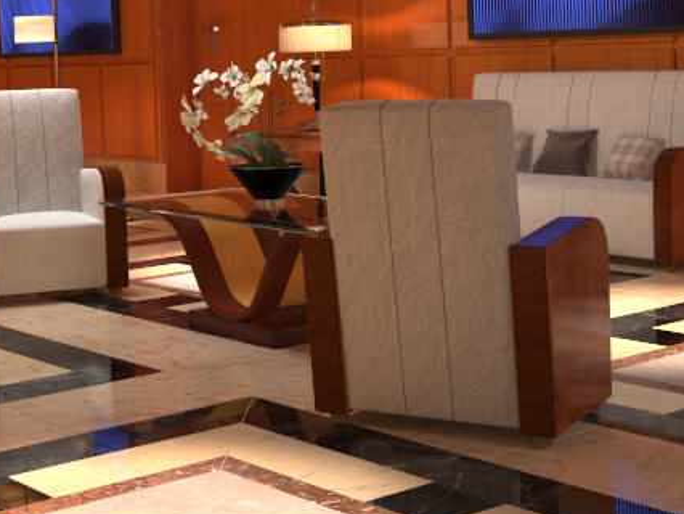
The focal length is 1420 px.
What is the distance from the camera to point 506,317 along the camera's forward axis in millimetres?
3970

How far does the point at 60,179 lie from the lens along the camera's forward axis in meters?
6.81

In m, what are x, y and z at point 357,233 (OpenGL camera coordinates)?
(0.04, 0.07, -4.10)

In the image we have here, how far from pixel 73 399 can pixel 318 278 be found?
1.02m

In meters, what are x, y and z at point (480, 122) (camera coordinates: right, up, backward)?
(0.37, 0.36, -3.84)

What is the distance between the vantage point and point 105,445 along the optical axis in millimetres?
4112

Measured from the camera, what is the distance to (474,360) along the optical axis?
13.3ft

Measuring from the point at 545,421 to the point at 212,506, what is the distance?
3.20 feet

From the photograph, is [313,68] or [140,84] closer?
[313,68]

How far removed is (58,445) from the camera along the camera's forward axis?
411 centimetres

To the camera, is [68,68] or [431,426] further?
[68,68]

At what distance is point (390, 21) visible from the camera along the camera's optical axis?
9.12 meters

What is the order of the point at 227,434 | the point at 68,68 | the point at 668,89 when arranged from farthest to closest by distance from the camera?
1. the point at 68,68
2. the point at 668,89
3. the point at 227,434

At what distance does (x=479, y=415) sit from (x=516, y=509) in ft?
1.88

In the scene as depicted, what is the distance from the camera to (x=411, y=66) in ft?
29.6

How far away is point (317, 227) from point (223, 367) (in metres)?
0.60

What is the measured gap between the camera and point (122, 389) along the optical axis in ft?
15.7

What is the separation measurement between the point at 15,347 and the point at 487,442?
2156mm

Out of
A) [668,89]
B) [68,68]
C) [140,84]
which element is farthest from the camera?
[68,68]

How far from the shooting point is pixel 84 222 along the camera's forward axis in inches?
255

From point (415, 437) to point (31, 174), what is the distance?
10.5 ft

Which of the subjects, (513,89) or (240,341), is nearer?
(240,341)

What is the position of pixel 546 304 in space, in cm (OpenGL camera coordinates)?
(54, -12, -390)
